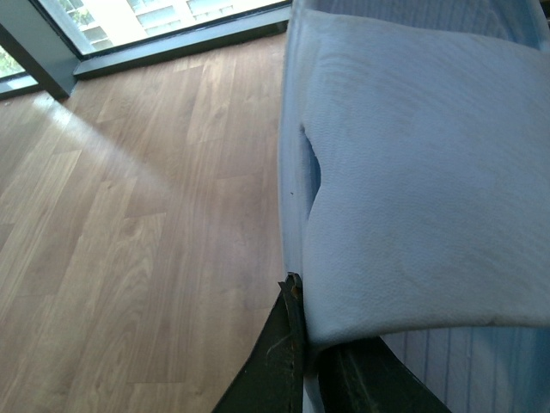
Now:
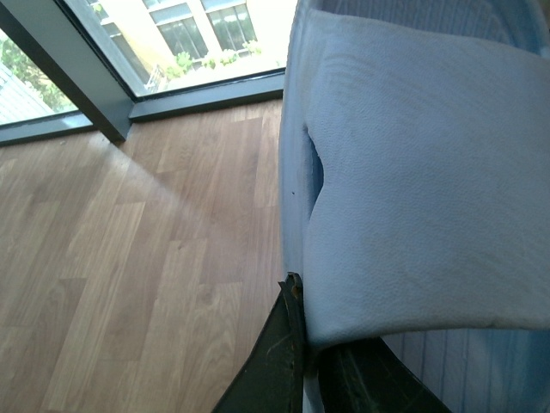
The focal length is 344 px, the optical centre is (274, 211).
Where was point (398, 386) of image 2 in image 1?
on the gripper
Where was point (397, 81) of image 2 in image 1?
moved
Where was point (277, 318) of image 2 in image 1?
on the gripper
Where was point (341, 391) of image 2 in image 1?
on the gripper
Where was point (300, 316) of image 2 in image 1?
on the gripper
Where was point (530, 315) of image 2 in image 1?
on the gripper
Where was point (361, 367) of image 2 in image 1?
on the gripper
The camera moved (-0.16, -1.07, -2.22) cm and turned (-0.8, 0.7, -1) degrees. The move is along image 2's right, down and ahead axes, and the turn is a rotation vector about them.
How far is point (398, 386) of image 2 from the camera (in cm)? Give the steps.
Same point in image 1: it moves with the camera, so can't triangulate
Depth by eye ~ 5.9 cm
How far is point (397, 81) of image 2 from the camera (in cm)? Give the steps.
Same point in image 1: it moved, so can't triangulate
Depth by eye ~ 8.2 cm
